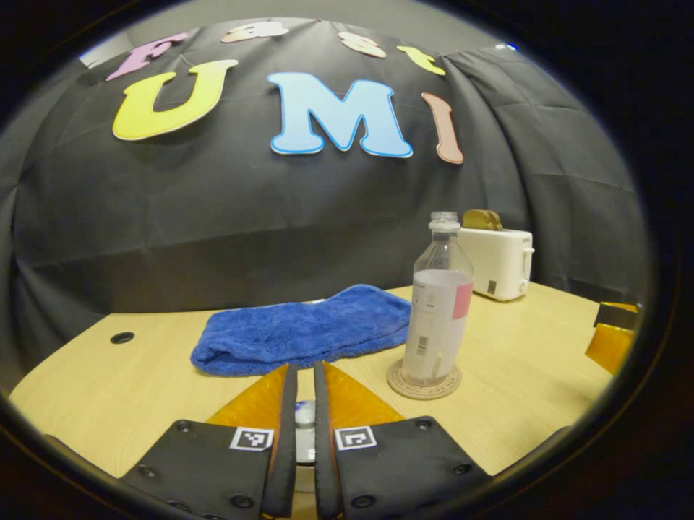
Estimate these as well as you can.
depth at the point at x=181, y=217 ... 0.399 m
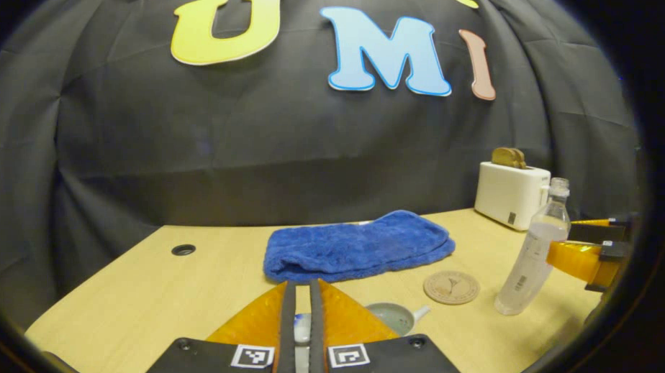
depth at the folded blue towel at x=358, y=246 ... 0.408 m
